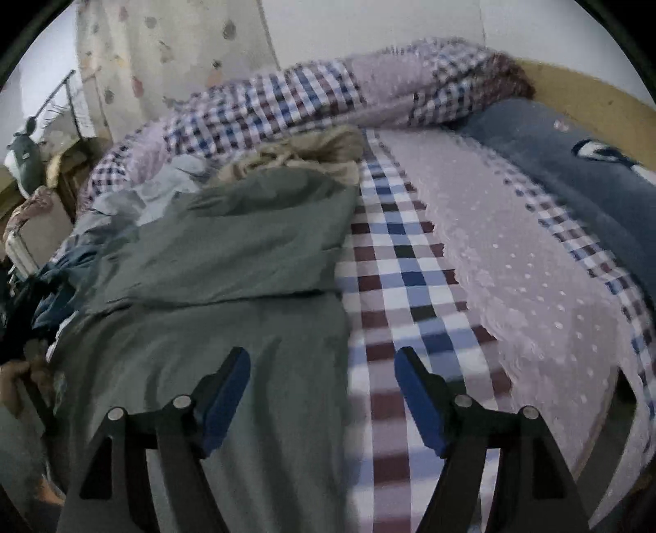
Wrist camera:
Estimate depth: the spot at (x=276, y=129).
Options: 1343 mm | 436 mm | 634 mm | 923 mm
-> 634 mm
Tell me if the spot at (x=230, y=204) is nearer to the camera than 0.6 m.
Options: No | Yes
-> Yes
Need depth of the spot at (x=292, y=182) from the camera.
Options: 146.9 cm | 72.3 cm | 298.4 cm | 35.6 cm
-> 35.6 cm
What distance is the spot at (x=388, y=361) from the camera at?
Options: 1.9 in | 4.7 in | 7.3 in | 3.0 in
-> 7.3 in
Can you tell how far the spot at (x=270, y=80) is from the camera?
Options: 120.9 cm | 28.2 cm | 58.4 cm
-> 58.4 cm
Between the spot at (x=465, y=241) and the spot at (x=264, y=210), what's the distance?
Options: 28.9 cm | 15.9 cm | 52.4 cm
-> 28.9 cm
